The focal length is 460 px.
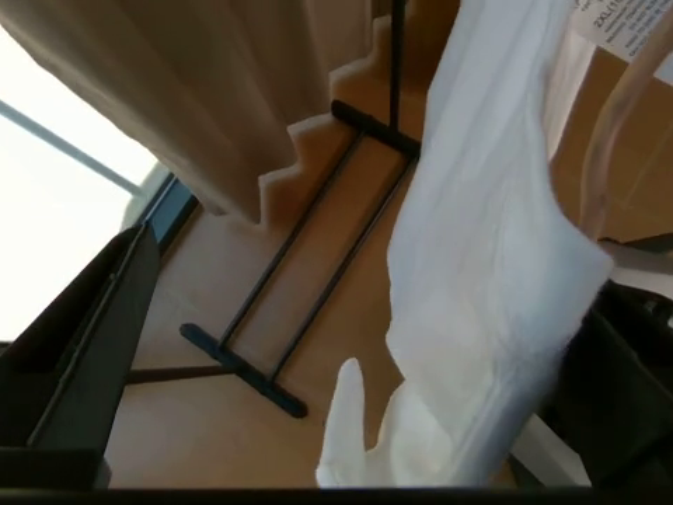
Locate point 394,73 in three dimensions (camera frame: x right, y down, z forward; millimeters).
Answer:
(117, -370, 956)

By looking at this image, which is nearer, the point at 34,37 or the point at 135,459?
the point at 34,37

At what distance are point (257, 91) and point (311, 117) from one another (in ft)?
1.293

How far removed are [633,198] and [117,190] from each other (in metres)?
1.338

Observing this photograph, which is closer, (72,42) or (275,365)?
(72,42)

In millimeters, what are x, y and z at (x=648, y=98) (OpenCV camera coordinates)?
(797, -395, 1239)

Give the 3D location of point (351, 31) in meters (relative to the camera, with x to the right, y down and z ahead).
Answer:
(0.035, -0.570, 1.179)

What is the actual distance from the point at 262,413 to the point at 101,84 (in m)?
0.873

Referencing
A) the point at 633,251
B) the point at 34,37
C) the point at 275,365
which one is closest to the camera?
the point at 34,37

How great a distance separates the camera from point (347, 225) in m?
1.243

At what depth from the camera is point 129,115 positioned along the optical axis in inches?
25.06

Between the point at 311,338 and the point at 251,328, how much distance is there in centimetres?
16.6

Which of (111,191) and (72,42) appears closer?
(72,42)

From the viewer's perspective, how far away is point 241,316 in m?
1.213

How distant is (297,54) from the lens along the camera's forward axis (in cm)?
101.8

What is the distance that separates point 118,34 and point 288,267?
0.757m

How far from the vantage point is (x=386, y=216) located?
1.233 meters

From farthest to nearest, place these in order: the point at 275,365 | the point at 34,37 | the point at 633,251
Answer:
1. the point at 275,365
2. the point at 633,251
3. the point at 34,37

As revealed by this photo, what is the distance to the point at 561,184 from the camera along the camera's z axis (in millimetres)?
1210

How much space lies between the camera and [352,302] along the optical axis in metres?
1.199

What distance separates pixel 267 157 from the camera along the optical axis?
1.146 m

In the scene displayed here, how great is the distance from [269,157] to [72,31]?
2.217 feet

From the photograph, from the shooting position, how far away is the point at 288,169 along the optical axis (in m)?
1.297
